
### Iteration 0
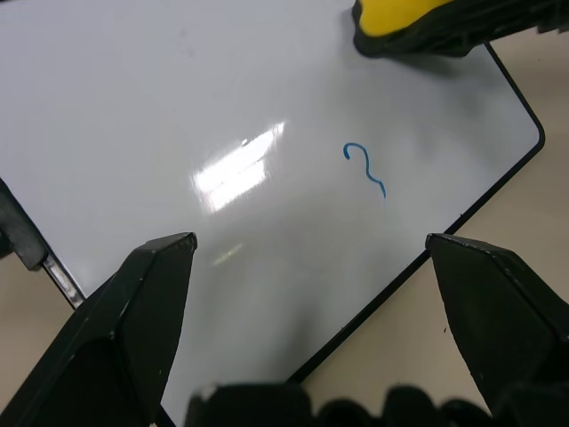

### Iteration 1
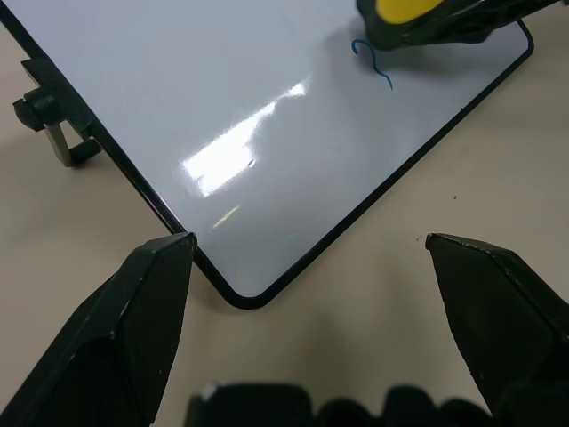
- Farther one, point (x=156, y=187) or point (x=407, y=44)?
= point (x=407, y=44)
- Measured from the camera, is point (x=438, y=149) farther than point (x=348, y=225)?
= Yes.
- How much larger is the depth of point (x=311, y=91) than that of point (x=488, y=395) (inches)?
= 3.2
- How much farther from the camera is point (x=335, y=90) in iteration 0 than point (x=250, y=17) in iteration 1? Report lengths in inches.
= 1.1
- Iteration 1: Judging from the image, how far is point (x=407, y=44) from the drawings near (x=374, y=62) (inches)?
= 0.8
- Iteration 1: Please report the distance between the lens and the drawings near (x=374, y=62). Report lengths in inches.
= 6.7
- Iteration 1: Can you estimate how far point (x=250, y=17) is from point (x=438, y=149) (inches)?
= 4.5
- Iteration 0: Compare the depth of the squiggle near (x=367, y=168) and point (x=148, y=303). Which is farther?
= squiggle near (x=367, y=168)
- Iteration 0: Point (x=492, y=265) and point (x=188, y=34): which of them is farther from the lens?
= point (x=188, y=34)
